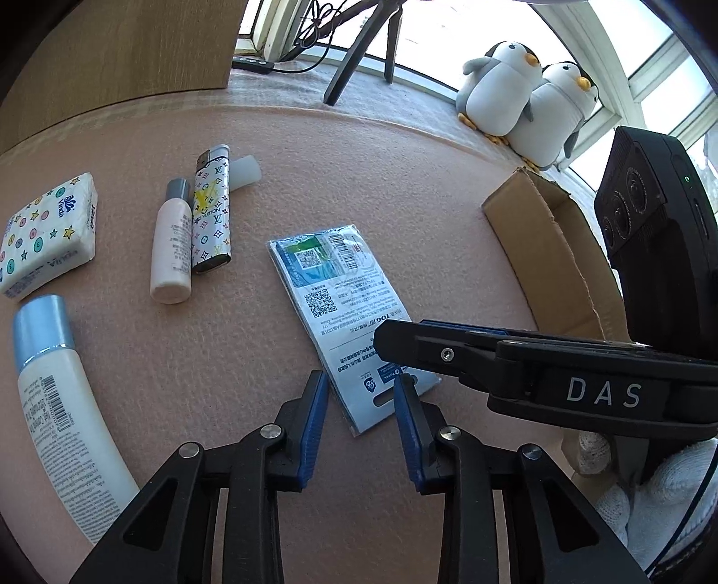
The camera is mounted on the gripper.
Q1. How far from the camera would you say the spot at (536, 205) is? Tell me briefly.
A1. Its depth is about 196 millimetres.

Q2. What's the distance to the spot at (428, 470) from the camera position? Tell me briefly.
A2. Depth: 66 millimetres.

Q3. Camera distance of the spot at (436, 483)? Tell me briefly.
A3. It's roughly 63 millimetres from the lens.

Q4. Tell me the distance from the viewpoint to the spot at (172, 335). Tell me briefly.
A4. Around 107 millimetres.

Q5. What's the depth to the spot at (159, 321)? Tell me briefly.
A5. About 106 millimetres from the camera.

Q6. In three-dimensional space, how far apart are the spot at (159, 321) and the spot at (172, 335)? Tell me briefly.
A6. Around 10 millimetres.

Q7. Give me the depth of the spot at (206, 313). Tell me briefly.
A7. Estimated at 118 millimetres.

